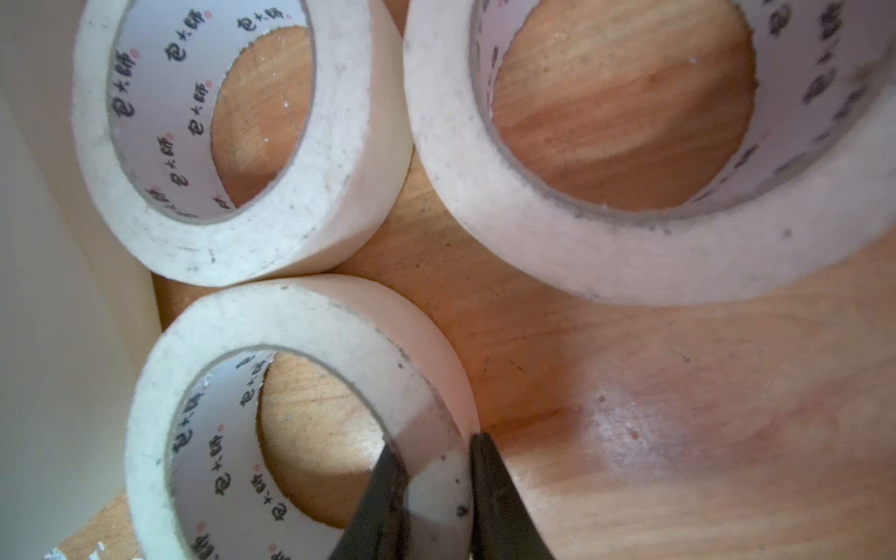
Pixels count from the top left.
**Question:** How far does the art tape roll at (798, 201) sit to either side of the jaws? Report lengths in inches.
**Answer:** right: 2.8 inches

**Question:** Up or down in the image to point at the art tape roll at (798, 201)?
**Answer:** up

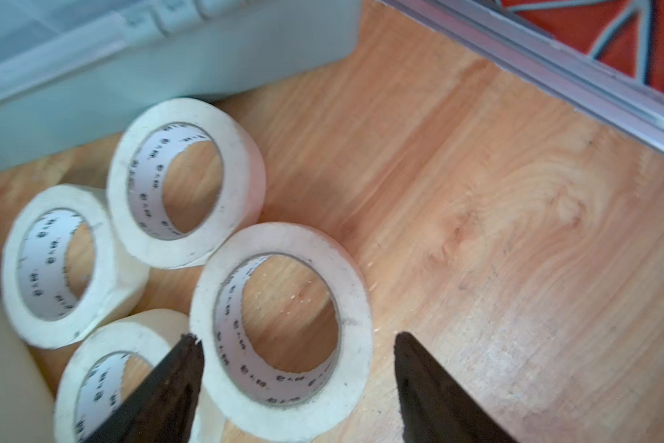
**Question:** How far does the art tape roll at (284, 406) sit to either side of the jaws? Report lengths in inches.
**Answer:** left: 0.3 inches

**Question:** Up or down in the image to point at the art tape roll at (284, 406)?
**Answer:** down

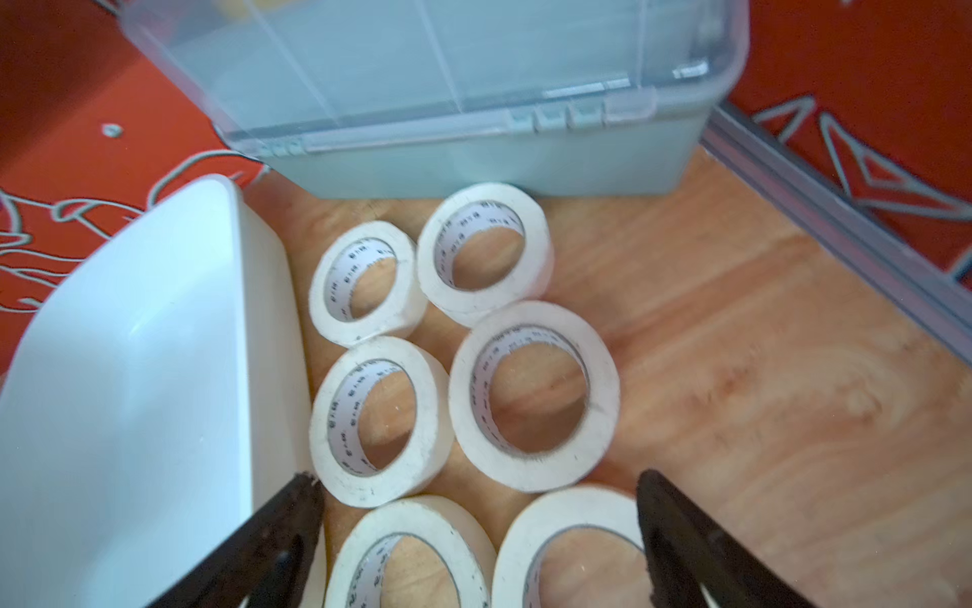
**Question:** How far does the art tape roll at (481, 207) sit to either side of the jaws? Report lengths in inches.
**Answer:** right: 0.1 inches

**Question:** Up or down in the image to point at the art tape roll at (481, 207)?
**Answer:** up

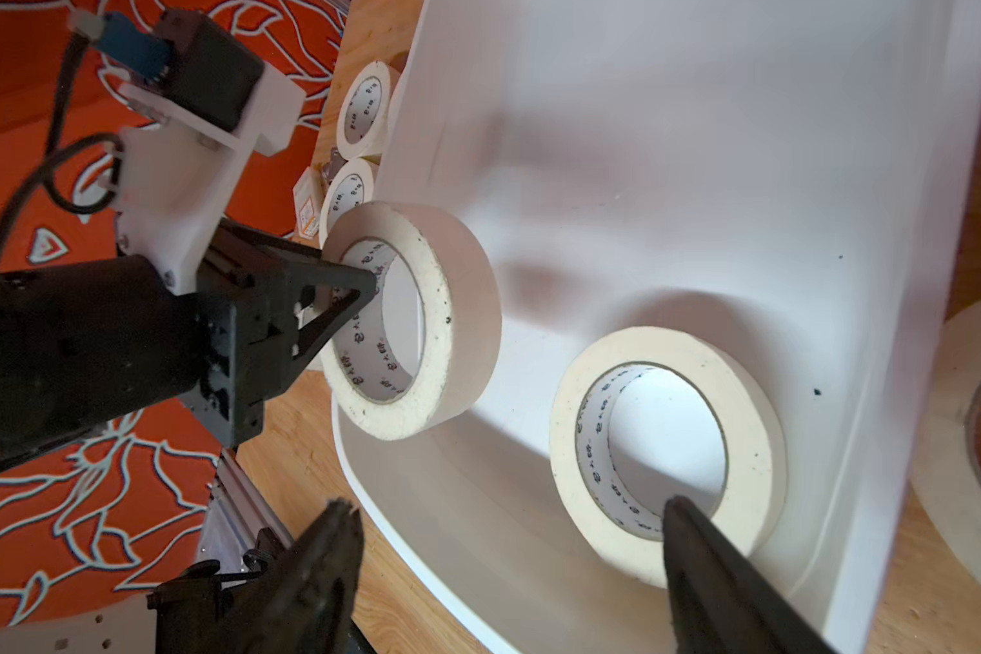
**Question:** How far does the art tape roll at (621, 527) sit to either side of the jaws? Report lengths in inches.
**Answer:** right: 2.3 inches

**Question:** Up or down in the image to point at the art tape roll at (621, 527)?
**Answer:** down

